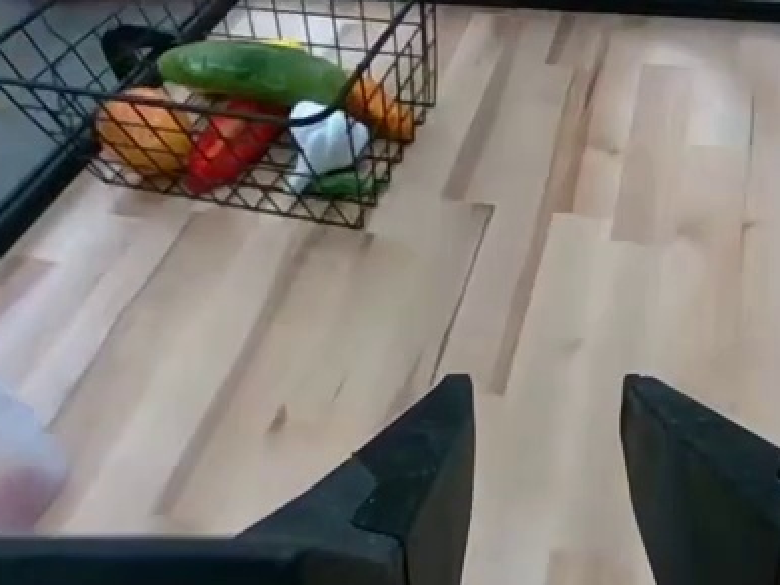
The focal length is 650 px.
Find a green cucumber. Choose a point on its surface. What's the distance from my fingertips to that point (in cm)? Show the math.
Where the fingertips would meet: at (550, 401), depth ≈ 11.0 cm
Green cucumber: at (258, 71), depth ≈ 50.3 cm
Forward = object depth − fingertip depth = 50.3 − 11.0 = 39.3 cm
Right of the fingertips ≈ -19.0 cm
Down from the fingertips ≈ -18.7 cm
Distance = √(forward² + right² + down²) = √(39.3² + (-19.0)² + (-18.7)²) = 47.5 cm
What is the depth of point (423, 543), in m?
0.07
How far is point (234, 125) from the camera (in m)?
0.52
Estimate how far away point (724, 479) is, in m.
0.07
